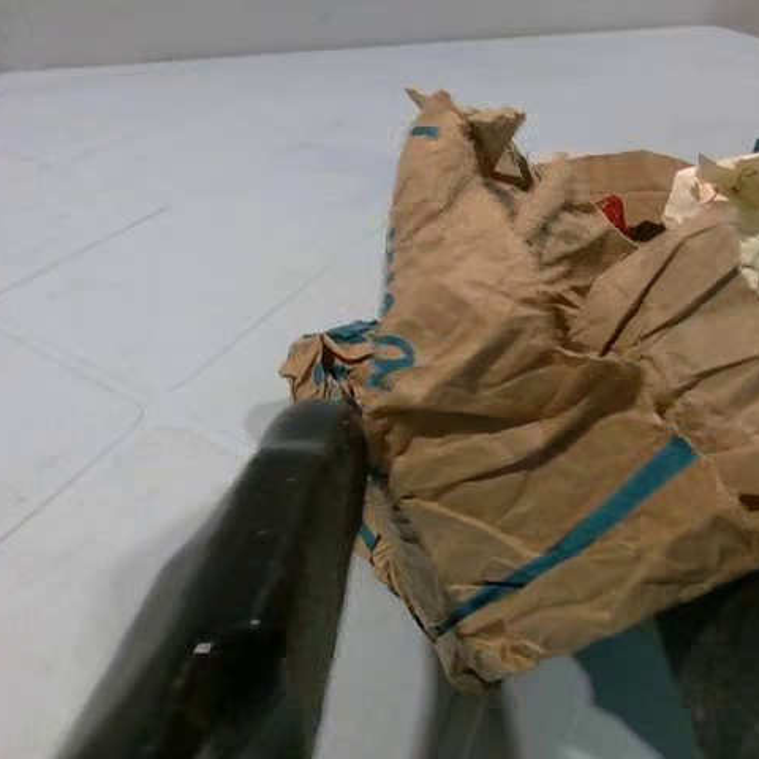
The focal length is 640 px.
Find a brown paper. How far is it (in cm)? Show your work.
Pixel: (587, 402)
Edge pixels: (369, 436), (738, 261)
Apparent size = sqrt((738 - 369)^2 + (436 - 261)^2) = 408 px
True size ≈ 5.3 cm
Distance from the camera = focal length * true size / apparent size = 640 * 5.3 / 408 = 8.3 cm
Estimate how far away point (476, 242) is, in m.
0.086
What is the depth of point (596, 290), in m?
0.090
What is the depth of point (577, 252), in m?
0.095
